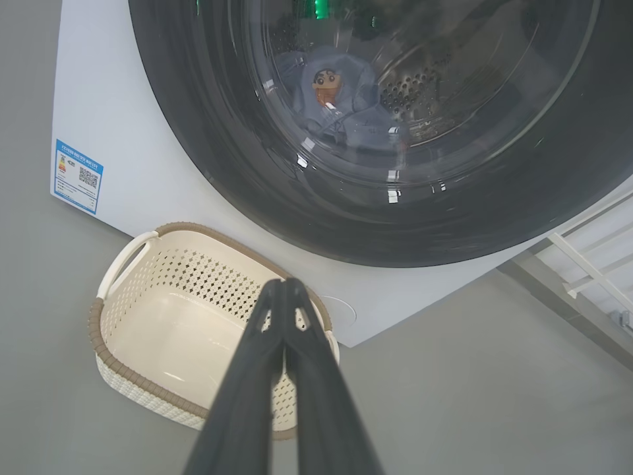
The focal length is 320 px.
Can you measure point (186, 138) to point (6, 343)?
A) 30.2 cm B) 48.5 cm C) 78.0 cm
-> A) 30.2 cm
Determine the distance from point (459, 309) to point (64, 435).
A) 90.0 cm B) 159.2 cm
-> A) 90.0 cm
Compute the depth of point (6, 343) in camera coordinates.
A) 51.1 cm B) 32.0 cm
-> B) 32.0 cm
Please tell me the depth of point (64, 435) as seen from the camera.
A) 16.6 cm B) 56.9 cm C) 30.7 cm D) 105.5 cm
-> C) 30.7 cm
